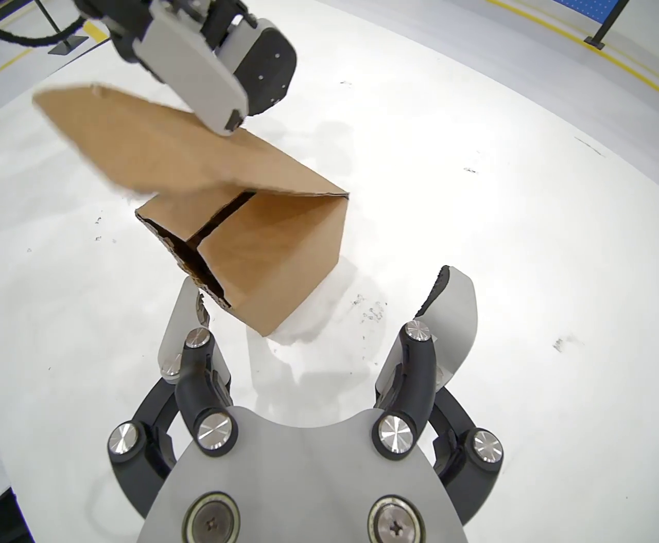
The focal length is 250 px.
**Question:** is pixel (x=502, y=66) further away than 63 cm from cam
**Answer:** Yes.

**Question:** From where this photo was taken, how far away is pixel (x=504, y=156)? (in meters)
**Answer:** 0.228 m, roughly.

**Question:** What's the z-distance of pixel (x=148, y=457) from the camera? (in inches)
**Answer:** Maybe 2.7 in.

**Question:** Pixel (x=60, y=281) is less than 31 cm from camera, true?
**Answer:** Yes.

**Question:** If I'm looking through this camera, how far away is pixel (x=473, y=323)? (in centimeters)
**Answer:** Roughly 7.9 cm.

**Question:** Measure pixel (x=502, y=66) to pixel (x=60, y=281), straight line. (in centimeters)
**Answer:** Best guess: 213.4 cm.

